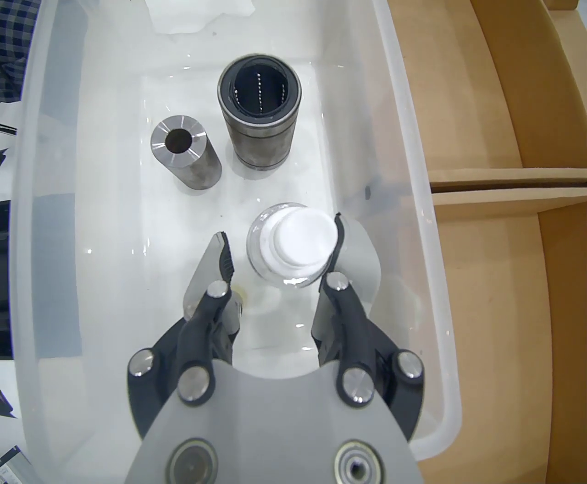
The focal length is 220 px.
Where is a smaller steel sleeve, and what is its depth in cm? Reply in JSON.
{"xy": [186, 154], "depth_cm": 14.5}
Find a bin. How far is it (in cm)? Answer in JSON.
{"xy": [412, 150], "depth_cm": 10.6}
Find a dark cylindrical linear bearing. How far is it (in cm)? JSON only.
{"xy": [259, 123], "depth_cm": 13.1}
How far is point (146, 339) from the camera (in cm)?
18.0
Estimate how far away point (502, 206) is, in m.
0.16
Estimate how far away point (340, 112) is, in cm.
18.6
